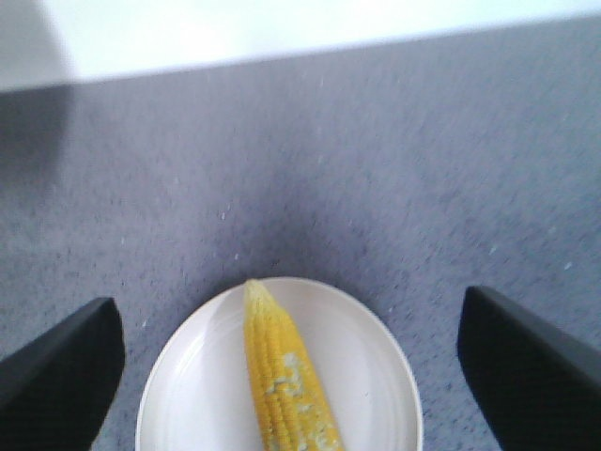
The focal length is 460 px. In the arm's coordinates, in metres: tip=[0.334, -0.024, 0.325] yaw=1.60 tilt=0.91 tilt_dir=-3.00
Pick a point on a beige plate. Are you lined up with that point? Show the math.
Beige plate: at (376, 377)
Spot straight below the gripper: (326, 410)
Offset right in the picture ≈ 0.036 m
Offset up in the picture ≈ 0.028 m
Picture right, in the arm's axes = (cos(yaw), sin(yaw)) = (cos(1.60), sin(1.60)) = (-0.029, 1.000)
Picture up, in the arm's axes = (-sin(yaw), cos(yaw)) = (-1.000, -0.029)
Move = offset right × picture right + offset up × picture up = 0.036 × (-0.029, 1.000) + 0.028 × (-1.000, -0.029) = (-0.029, 0.035) m
Goal = tip + move = (0.334, -0.024) + (-0.029, 0.035) = (0.305, 0.011) m
Length of the move = √((-0.029)² + 0.035²) = 0.045 m
Lined up (within 0.02 m)? 0.045 ≥ 0.02, so no
